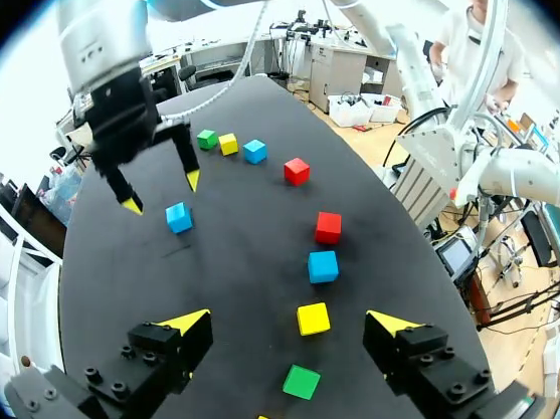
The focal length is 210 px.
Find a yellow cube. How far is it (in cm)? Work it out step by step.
Position in the image: (314, 318)
Edges: (297, 322), (328, 316)
Span in pixels = sqrt((328 - 297)**2 + (322 - 316)**2) = 32 px
True span ~ 3.4 cm
Distance from the camera = focal length * true span / span in pixels = 210 * 3.4 / 32 = 22.3 cm
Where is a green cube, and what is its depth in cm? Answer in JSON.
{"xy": [302, 381], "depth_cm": 18.0}
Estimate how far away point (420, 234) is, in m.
0.302
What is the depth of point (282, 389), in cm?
19.8
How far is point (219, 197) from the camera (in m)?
0.332
